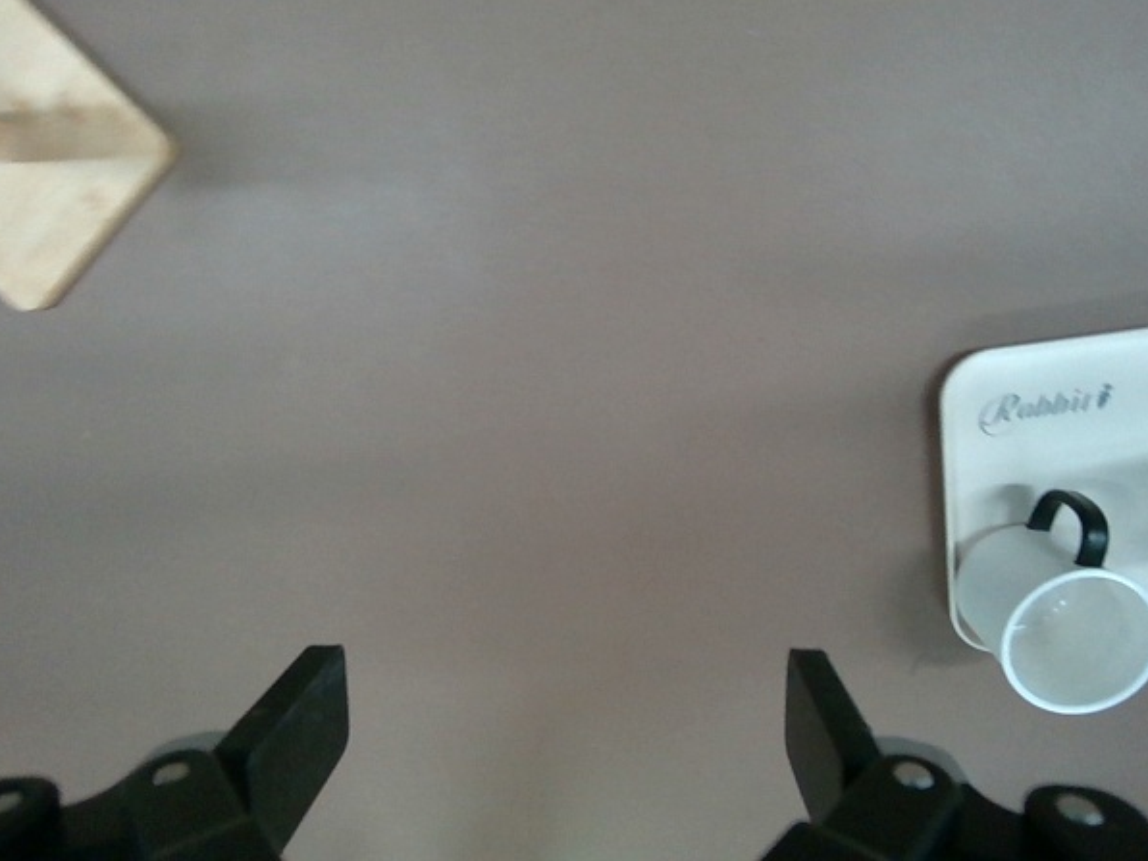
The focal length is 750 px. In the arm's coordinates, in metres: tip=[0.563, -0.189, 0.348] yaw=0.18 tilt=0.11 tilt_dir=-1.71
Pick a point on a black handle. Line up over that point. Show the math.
Black handle: at (1093, 547)
Going straight down, the gripper lands at: (616, 397)
Error right in the picture: about 0.286 m
Error up in the picture: about -0.082 m
Picture right, in the arm's axes = (cos(yaw), sin(yaw)) = (cos(0.18), sin(0.18)) = (0.984, 0.179)
Picture up, in the arm's axes = (-sin(yaw), cos(yaw)) = (-0.179, 0.984)
Move = error right * picture right + error up * picture up = 0.286 * (0.984, 0.179) + (-0.082) * (-0.179, 0.984) = (0.296, -0.029) m
Target = tip + move = (0.563, -0.189) + (0.296, -0.029) = (0.859, -0.218) m
Distance to move = sqrt(0.296^2 + (-0.029)^2) = 0.297 m
Lined up already (within 0.02 m)? 0.297 >= 0.02, so no
